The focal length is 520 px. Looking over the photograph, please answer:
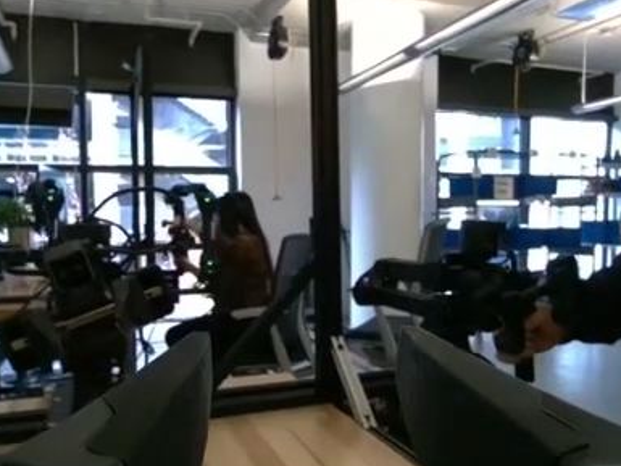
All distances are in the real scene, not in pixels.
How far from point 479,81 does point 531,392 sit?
588.9 cm

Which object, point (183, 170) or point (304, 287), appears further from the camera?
point (183, 170)

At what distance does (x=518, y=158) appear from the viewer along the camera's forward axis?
18.244 feet

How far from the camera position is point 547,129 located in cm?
564.1

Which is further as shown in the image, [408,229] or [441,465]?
[408,229]

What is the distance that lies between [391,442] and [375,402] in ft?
0.599

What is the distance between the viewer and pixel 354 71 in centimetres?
471.5

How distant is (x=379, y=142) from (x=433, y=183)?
0.604 metres

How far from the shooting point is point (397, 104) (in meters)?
4.848

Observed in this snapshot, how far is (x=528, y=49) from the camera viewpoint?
17.294 ft

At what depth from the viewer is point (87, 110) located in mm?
4451

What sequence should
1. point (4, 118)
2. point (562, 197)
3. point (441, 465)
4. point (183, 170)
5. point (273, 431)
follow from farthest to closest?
point (562, 197) > point (183, 170) > point (4, 118) > point (273, 431) > point (441, 465)

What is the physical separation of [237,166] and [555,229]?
3.039 meters

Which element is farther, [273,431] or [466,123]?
[466,123]

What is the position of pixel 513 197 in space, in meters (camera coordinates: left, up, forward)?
(-1.980, 0.340, 5.424)

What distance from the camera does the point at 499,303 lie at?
2.731ft

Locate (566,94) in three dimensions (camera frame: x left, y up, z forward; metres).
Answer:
(-2.636, 1.430, 5.818)

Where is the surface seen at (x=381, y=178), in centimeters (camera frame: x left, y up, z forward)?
(-63.3, 49.7, 495.2)

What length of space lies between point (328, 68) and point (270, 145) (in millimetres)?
4260

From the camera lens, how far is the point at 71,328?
0.549 m

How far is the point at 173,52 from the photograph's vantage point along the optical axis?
4830mm

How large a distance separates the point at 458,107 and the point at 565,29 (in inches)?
42.43

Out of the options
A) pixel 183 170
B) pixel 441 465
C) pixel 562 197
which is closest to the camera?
pixel 441 465
